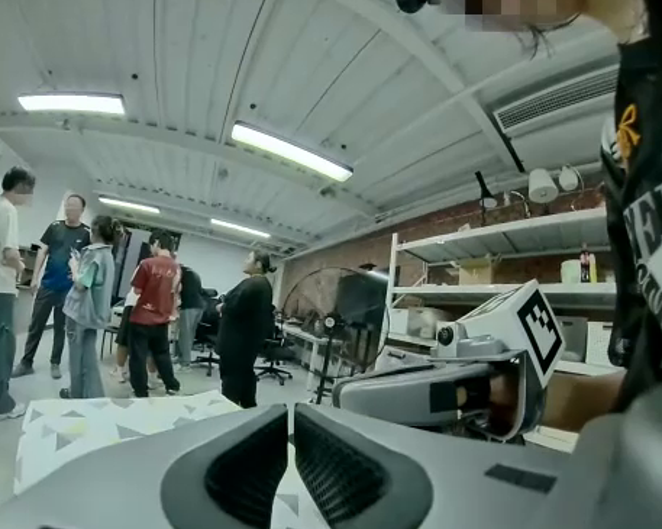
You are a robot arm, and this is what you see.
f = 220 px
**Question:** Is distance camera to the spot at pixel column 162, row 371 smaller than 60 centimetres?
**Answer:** no

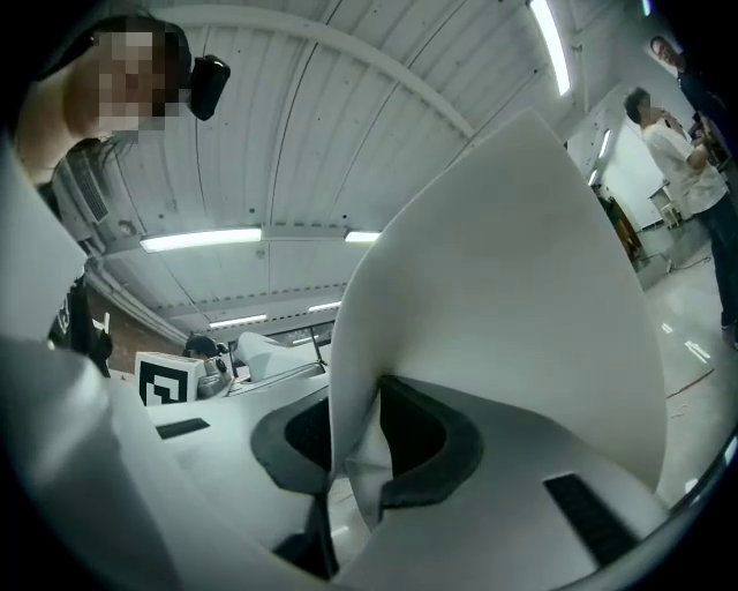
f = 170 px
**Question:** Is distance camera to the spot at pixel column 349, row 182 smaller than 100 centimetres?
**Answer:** no

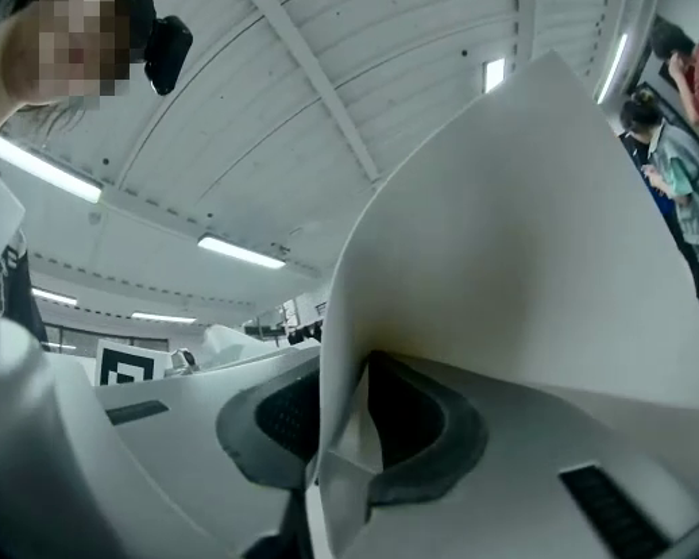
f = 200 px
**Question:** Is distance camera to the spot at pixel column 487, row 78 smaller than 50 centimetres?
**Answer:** no

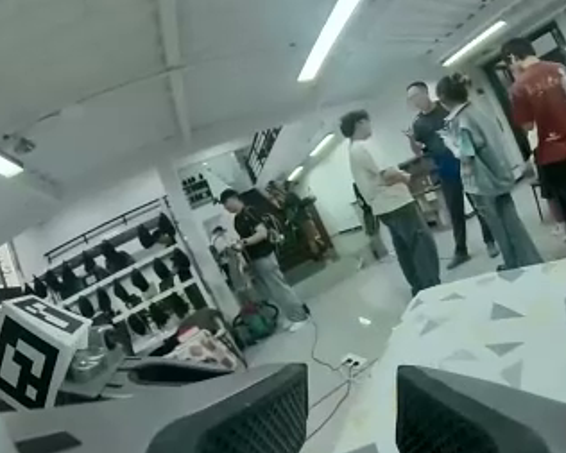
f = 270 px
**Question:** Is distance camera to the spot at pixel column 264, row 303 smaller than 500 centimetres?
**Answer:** yes

